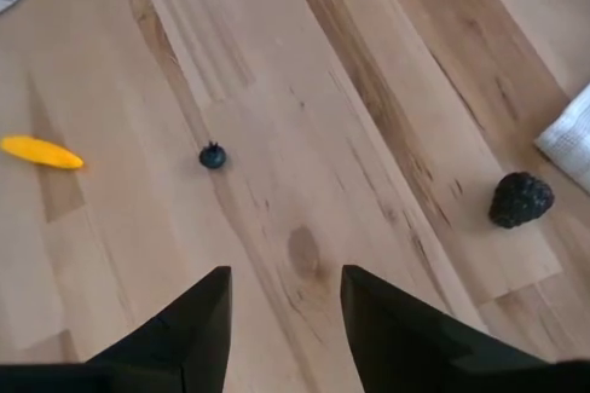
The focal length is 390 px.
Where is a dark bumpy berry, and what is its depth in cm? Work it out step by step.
Pixel: (521, 198)
Edges: (505, 228), (535, 177)
Size in pixels = √((535 − 505)² + (228 − 177)²) = 59 px
Real size ≈ 2.6 cm
Distance = focal length × real size / size in pixels = 390 × 2.6 / 59 = 17.2 cm
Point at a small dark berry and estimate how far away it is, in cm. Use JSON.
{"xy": [212, 156], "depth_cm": 22.4}
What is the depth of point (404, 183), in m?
0.206
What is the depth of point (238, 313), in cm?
21.7
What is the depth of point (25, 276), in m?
0.256
